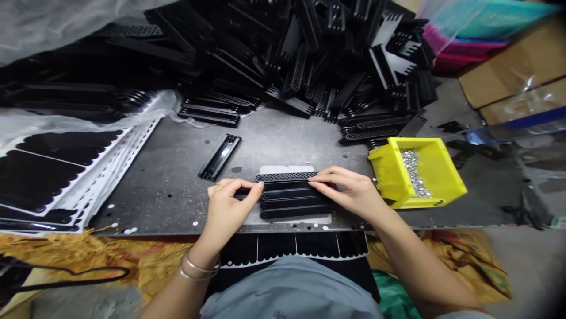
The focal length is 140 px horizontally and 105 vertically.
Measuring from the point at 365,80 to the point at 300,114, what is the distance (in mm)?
178

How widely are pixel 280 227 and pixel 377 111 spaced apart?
1.435 ft

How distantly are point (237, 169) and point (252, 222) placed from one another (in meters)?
0.14

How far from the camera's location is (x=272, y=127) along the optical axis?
346 millimetres

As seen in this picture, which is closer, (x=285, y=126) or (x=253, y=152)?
(x=253, y=152)

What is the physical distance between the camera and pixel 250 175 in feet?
0.98

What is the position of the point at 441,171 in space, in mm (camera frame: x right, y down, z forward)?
(324, 29, 277)

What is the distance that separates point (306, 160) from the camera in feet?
1.07

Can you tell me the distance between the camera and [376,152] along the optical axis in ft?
1.05

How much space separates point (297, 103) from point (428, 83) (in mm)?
335

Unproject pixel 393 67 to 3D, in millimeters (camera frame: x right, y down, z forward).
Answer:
(260, -273, 314)

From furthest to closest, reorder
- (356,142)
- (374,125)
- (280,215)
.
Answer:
(356,142)
(374,125)
(280,215)

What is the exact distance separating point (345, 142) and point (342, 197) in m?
0.20

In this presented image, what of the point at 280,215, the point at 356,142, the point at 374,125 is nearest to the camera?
the point at 280,215

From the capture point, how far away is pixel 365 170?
33.0 centimetres

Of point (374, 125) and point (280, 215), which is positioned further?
point (374, 125)

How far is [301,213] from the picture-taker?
25.8 cm

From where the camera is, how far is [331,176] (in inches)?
9.09

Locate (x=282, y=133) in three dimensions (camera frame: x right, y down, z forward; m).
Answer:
(0.010, -0.087, 0.343)

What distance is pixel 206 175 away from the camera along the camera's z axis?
27.8 cm

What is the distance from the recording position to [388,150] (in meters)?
0.28

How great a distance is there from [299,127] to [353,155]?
6.39 inches
